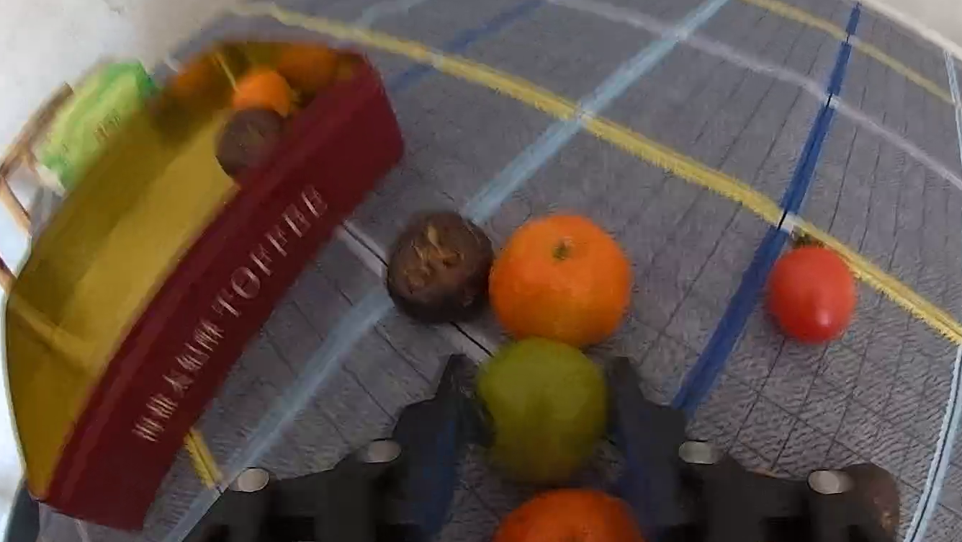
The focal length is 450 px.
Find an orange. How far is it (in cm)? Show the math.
Position in the image: (561, 275)
Edges: (492, 269), (630, 288)
Size in pixels = √((630 − 492)² + (288 − 269)²) = 139 px
True size ≈ 3.9 cm
Distance = focal length × true size ÷ size in pixels = 450 × 3.9 ÷ 139 = 12.6 cm
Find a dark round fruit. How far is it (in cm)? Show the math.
Position in the image: (441, 259)
Edges: (429, 322), (450, 212)
Size in pixels = √((450 − 429)² + (322 − 212)²) = 112 px
True size ≈ 3.6 cm
Distance = focal length × true size ÷ size in pixels = 450 × 3.6 ÷ 112 = 14.5 cm
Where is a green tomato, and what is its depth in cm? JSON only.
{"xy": [541, 393], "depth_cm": 9.6}
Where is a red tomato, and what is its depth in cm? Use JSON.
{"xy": [808, 285], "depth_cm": 11.6}
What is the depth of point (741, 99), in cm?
20.3
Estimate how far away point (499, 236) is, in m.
0.164
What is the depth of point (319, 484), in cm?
7.0
